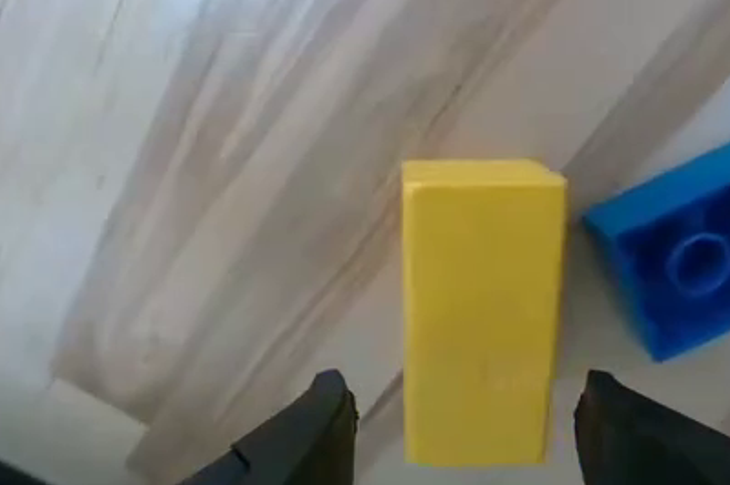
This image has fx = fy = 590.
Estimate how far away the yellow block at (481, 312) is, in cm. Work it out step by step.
Actual size: about 3.0 cm
Edge pixels: (402, 312), (559, 312)
Apparent size = 559 - 402 = 157 px
Depth = focal length * actual size / apparent size = 590 * 3.0 / 157 = 11.3 cm
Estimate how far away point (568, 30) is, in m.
0.117
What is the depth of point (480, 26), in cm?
11.7
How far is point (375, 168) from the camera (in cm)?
12.9
